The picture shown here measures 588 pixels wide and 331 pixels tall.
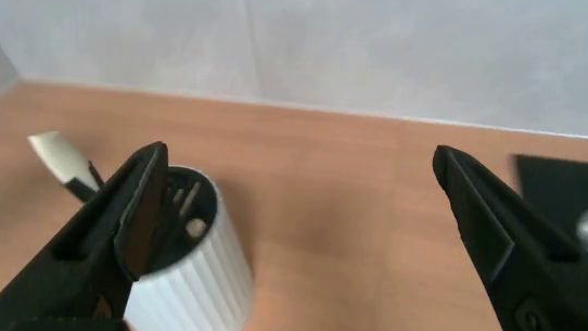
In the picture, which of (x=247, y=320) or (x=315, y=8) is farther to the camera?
(x=315, y=8)

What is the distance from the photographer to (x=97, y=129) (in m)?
0.87

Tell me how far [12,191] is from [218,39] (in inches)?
21.56

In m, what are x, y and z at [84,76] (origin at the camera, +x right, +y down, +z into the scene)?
(-0.576, -0.244, 0.942)

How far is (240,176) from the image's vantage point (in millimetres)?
710

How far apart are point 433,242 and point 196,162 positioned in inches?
18.82

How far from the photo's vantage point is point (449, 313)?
1.606ft

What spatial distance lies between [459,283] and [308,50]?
0.49 meters

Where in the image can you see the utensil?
[63, 163]

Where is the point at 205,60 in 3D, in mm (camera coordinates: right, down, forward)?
(-201, -239, 797)

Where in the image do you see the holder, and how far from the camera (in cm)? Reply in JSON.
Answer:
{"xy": [197, 272], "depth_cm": 34.1}

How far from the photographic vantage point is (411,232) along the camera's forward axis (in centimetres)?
59.1

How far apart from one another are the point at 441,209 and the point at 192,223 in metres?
0.44

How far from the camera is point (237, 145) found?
783 mm

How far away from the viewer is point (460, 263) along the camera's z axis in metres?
0.55

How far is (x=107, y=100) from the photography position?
3.116 feet

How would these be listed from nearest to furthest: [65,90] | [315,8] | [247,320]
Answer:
[247,320] → [315,8] → [65,90]

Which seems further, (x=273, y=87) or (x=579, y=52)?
(x=273, y=87)

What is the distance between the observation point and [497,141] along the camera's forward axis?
728mm
